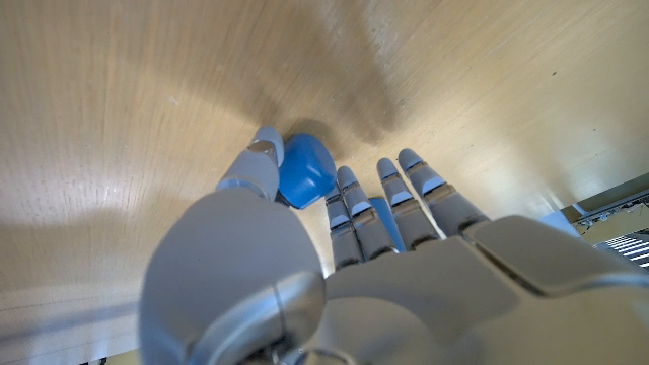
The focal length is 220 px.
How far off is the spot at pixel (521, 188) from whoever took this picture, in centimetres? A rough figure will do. 48 centimetres
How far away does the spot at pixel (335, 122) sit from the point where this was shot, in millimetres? 158 millimetres
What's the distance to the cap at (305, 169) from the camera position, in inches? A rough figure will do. 5 inches
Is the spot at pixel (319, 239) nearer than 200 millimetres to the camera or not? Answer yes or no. No
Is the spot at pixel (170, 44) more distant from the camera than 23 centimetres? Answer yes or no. No
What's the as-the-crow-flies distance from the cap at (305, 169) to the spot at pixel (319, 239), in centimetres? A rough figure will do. 24 centimetres
